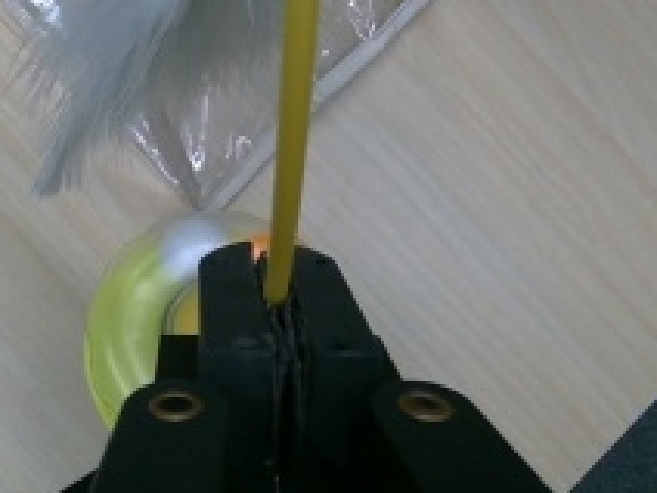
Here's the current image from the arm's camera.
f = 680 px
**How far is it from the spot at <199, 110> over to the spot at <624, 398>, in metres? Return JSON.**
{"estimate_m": 0.286}

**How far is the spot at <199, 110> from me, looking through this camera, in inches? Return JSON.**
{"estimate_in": 14.3}

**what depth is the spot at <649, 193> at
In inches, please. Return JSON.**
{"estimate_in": 16.9}

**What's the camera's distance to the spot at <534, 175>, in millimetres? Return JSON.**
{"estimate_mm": 413}

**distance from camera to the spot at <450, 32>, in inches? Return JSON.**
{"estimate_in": 16.1}

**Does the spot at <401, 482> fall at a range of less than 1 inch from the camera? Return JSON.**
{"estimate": false}

